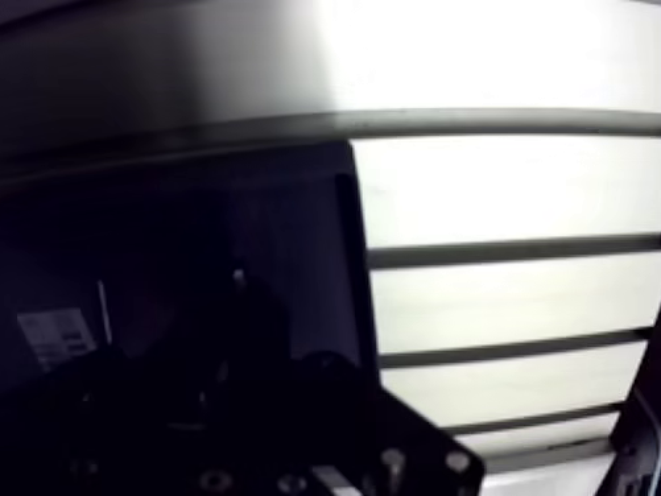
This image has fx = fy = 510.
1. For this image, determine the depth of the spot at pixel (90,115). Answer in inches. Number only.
6.1
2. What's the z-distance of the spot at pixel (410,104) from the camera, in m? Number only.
0.156
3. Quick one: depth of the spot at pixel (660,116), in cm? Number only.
16.1
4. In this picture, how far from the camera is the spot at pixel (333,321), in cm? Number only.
18.7
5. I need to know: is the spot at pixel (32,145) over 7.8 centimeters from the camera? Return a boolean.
true
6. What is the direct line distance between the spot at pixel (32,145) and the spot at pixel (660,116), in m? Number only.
0.237
